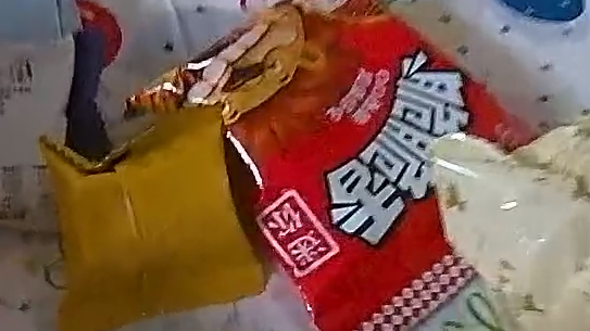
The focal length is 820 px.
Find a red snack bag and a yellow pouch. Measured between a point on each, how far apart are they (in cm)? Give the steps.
Red snack bag: pixel (338, 99), depth ≈ 22.9 cm
Yellow pouch: pixel (151, 231), depth ≈ 21.0 cm
Gap across the image ≈ 6.5 cm
Depth gap = 22.9 − 21.0 = 1.9 cm
Total distance = √(gap across the image² + depth gap²) = √(6.5² + 1.9²) = 6.8 cm
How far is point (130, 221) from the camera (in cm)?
20.9
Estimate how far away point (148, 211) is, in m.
0.210
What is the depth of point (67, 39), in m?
0.237
